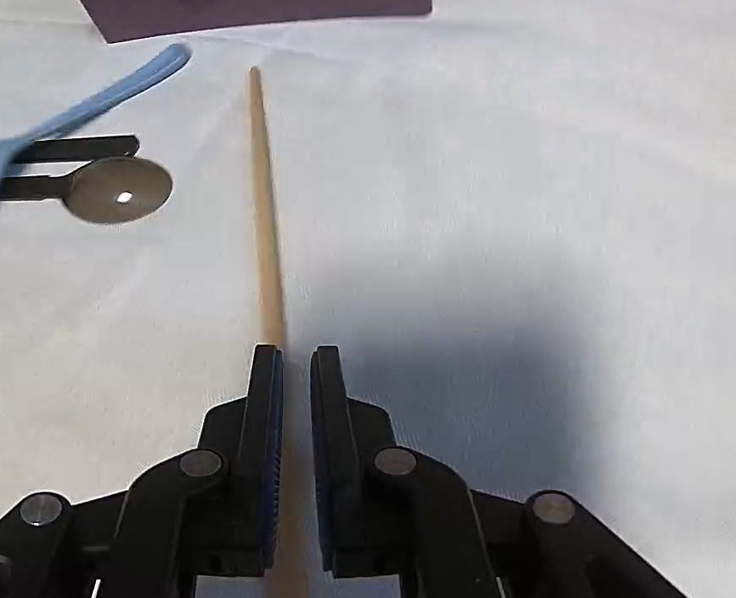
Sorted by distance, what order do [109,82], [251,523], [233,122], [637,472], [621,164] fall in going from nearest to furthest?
[251,523]
[637,472]
[621,164]
[233,122]
[109,82]

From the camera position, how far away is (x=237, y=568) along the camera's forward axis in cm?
6.5

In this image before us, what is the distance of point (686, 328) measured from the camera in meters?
0.12

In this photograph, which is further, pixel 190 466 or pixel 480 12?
pixel 480 12

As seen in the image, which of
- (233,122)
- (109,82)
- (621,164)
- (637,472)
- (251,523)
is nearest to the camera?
(251,523)

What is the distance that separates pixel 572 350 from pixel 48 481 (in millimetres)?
140

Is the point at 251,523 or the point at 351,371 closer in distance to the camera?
the point at 251,523

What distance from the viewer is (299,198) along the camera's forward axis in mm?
150

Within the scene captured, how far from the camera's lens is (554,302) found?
4.98 inches

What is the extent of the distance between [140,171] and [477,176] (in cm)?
11.3

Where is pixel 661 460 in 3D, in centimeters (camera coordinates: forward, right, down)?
(10.4, 7.0, 4.0)

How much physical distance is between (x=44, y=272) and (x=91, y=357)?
0.04 meters

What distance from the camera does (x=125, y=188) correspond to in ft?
0.53

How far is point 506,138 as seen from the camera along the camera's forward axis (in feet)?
0.49

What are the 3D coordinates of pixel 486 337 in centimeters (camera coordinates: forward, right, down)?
(12.5, 2.9, 1.0)

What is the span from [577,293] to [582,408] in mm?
30

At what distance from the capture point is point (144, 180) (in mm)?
161

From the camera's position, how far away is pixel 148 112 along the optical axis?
17.9 centimetres

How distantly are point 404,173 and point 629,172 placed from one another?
7.0 cm

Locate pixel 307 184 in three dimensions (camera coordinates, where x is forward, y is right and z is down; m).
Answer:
(0.152, -0.018, -0.034)

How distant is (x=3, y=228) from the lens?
0.16m

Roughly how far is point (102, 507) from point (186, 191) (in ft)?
0.38

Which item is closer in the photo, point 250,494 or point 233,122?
point 250,494
